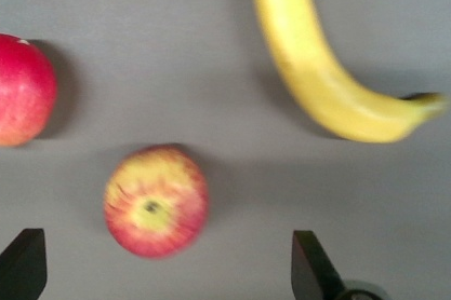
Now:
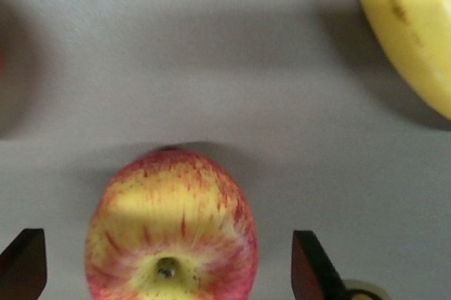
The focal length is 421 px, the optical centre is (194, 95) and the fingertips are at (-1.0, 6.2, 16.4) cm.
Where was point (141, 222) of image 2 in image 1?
[138, 178]
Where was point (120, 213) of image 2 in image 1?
[126, 173]
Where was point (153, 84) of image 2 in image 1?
[149, 106]
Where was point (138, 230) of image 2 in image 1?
[136, 182]
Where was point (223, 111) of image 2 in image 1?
[193, 123]
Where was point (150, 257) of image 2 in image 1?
[142, 199]
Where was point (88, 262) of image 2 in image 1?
[106, 203]
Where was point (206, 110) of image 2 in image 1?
[182, 123]
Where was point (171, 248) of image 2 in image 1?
[155, 194]
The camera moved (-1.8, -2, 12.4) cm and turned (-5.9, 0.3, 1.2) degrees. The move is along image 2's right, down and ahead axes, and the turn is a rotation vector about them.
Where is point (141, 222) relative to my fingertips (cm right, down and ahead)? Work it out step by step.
Match in image 1: (138, 178)
Lens distortion: small
With the camera's turn undone = (138, 178) rotated by (5.9, -0.3, -1.2) degrees = (138, 135)
Shift in y = 135 - 222 = -87 px
Pixels from centre = 135 - 95 = 40 px
Depth = (focal length * move down - pixels from centre * move ahead) / shift = (421 * (-2) - 40 * 12.4) / (-87) = (-842 - 496) / (-87) = -1338 / (-87) = 15.4 cm
Right of the camera = (x - centre x) * depth / focal length = (141 - 194) * 15.4 / 421 = -1.9 cm
Down from the camera = (y - centre y) * depth / focal length = (222 - 95) * 15.4 / 421 = 4.6 cm
From the fingertips = (right, down, depth) - fingertips = (-1.9, 4.6, 15.4) - (-1.0, 6.2, 16.4) = (-0.9, -1.6, -1.0) cm
Between the fingers? maybe
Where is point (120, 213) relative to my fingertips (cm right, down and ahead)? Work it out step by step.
Match in image 1: (126, 173)
Lens distortion: small
With the camera's turn undone = (126, 173) rotated by (5.9, -0.3, -1.2) degrees = (126, 130)
Shift in y = 130 - 213 = -83 px
Pixels from centre = 130 - 95 = 35 px
Depth = (focal length * move down - pixels from centre * move ahead) / shift = (421 * (-2) - 35 * 12.4) / (-83) = (-842 - 434) / (-83) = -1276 / (-83) = 15.4 cm
Right of the camera = (x - centre x) * depth / focal length = (120 - 194) * 15.4 / 421 = -2.7 cm
Down from the camera = (y - centre y) * depth / focal length = (213 - 95) * 15.4 / 421 = 4.3 cm
From the fingertips = (right, down, depth) - fingertips = (-2.7, 4.3, 15.4) - (-1.0, 6.2, 16.4) = (-1.7, -1.9, -1.0) cm
Between the fingers? no
